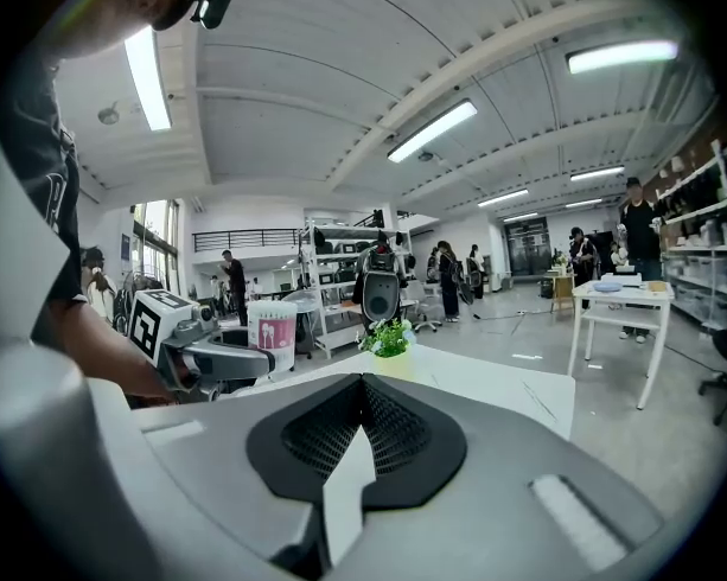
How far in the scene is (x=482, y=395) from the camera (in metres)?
0.360

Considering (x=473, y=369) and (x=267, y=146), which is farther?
(x=267, y=146)

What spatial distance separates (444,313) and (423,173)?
9.145 ft

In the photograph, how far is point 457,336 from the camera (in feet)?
8.254

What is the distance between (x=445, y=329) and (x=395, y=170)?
297.2cm

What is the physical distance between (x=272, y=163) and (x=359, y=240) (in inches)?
75.10

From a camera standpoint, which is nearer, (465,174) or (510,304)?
(465,174)

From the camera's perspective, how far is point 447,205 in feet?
15.459

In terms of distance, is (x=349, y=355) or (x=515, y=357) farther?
(x=349, y=355)

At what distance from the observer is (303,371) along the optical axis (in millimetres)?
2076

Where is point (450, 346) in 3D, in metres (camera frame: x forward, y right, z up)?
(2.231, 1.173, -0.772)

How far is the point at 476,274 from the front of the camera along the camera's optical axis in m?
4.355

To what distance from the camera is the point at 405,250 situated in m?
3.373

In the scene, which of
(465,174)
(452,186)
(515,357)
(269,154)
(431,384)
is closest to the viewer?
(431,384)

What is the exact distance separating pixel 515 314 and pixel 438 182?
308.4cm

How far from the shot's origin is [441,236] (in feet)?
17.155

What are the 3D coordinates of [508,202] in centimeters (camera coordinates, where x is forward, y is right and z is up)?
(427.7, 450.7, 273.4)

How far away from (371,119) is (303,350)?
10.837 feet

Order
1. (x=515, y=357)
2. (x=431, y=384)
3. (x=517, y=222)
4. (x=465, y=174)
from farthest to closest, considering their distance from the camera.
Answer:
(x=517, y=222) > (x=465, y=174) > (x=515, y=357) > (x=431, y=384)

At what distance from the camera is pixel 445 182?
306.7 centimetres

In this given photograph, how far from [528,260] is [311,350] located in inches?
268.29

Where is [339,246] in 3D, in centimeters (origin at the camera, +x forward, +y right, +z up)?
(271.0, -37.0, 69.1)

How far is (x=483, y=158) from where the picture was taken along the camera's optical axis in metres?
2.319
